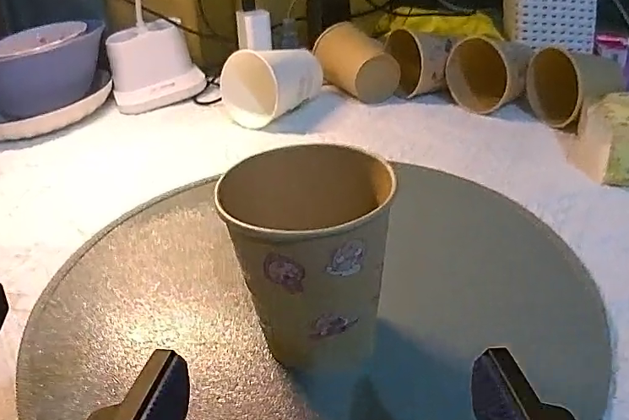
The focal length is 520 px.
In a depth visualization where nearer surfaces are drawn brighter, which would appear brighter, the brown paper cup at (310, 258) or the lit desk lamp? the brown paper cup
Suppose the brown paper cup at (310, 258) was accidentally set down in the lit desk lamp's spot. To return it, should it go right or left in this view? right
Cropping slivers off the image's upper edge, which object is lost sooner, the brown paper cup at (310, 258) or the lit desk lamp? the lit desk lamp
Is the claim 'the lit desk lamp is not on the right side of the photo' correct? yes
